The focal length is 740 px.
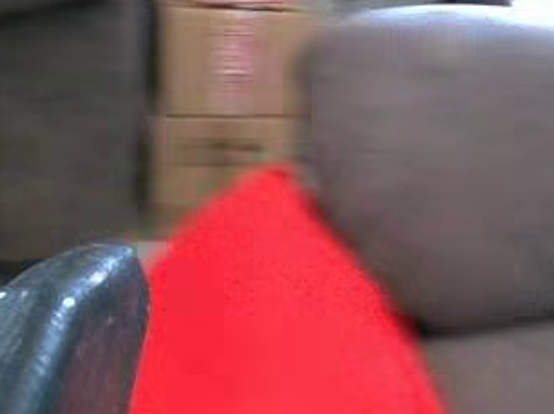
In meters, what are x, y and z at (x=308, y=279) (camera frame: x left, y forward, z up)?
(-0.017, 0.410, -0.042)

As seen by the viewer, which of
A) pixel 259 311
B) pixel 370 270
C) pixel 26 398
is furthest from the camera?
pixel 370 270

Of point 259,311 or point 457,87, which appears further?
point 457,87

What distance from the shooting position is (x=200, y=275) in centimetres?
45.6

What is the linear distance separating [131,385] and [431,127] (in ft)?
1.277

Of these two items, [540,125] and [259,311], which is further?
[540,125]

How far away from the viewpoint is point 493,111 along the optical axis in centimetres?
46.1

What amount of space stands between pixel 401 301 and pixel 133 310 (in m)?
0.364

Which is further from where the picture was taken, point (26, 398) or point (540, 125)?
point (540, 125)

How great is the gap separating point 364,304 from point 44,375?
0.339 metres

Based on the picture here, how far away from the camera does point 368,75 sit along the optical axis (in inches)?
19.21

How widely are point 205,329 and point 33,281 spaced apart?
33.3 centimetres

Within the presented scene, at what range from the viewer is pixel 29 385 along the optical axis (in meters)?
0.061

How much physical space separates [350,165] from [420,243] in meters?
0.069

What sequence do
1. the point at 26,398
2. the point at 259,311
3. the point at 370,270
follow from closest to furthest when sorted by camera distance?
1. the point at 26,398
2. the point at 259,311
3. the point at 370,270

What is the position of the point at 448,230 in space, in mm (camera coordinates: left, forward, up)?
(-101, 432, -15)

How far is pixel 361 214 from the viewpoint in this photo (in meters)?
0.449

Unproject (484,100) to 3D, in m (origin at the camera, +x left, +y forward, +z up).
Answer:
(-0.130, 0.464, 0.066)

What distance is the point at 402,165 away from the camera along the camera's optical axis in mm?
444

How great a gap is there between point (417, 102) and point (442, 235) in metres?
0.089

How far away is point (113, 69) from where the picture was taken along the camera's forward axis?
970 millimetres

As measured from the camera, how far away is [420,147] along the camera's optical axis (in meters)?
0.447

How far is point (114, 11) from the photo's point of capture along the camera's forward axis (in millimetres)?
942
